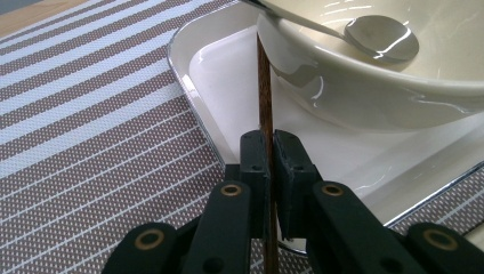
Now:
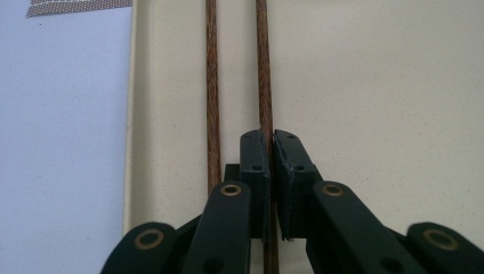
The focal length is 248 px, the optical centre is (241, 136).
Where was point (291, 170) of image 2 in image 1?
on the gripper
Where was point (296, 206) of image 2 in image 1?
on the gripper
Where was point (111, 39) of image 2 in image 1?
out of view
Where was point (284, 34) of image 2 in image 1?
out of view
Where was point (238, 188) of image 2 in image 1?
on the gripper
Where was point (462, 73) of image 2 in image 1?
out of view
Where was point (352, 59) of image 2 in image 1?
out of view
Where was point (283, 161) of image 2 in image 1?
on the gripper
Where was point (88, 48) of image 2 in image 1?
out of view
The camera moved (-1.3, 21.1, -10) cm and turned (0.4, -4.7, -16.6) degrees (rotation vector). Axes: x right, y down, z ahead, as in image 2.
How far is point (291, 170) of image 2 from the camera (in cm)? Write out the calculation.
Same point in image 1: it moves with the camera, so can't triangulate
Estimated depth ≈ 7.5 cm
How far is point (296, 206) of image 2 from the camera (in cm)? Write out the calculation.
Same point in image 1: it moves with the camera, so can't triangulate
Estimated depth ≈ 7.6 cm
